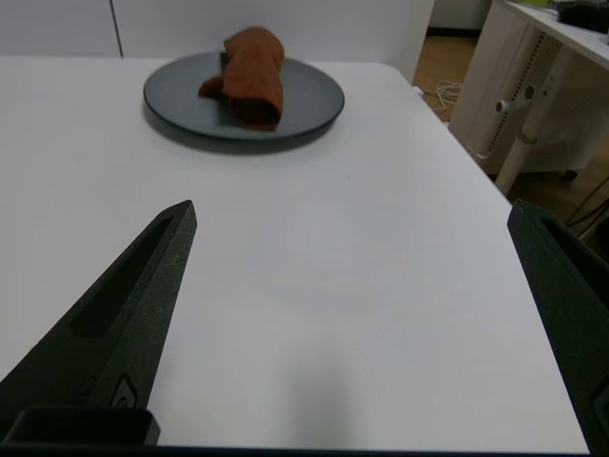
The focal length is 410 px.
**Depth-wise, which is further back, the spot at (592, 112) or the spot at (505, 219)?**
The spot at (592, 112).

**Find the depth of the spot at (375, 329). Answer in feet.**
0.9 ft.

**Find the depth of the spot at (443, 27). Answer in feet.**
11.0 ft.

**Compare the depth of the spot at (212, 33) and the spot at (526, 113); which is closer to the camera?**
The spot at (212, 33).

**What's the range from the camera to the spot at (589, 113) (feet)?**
4.9 ft.

